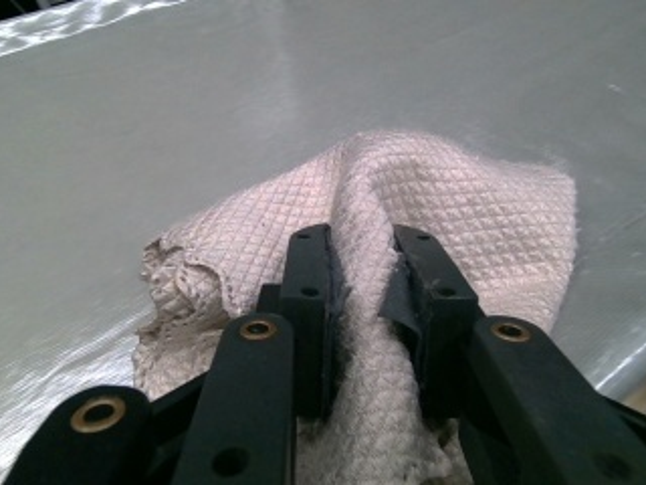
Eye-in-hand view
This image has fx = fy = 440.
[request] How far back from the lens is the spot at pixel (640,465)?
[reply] Depth: 46 millimeters.
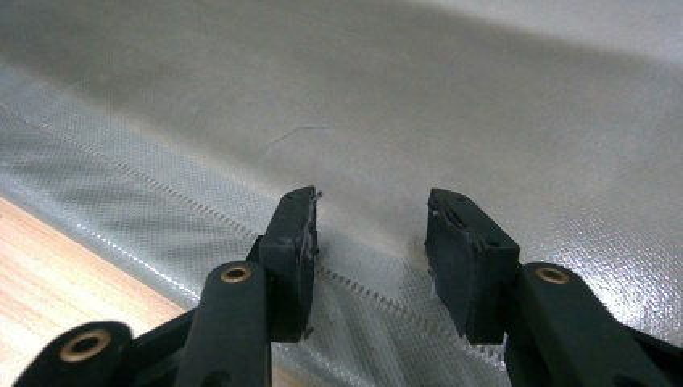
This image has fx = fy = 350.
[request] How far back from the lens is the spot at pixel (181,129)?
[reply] Depth: 142 millimeters.
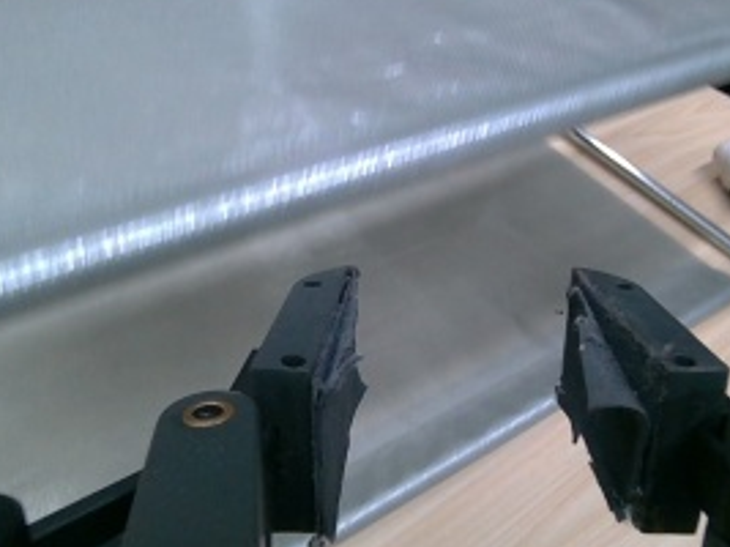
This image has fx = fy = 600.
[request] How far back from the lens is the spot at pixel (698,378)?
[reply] Depth: 68 millimeters.
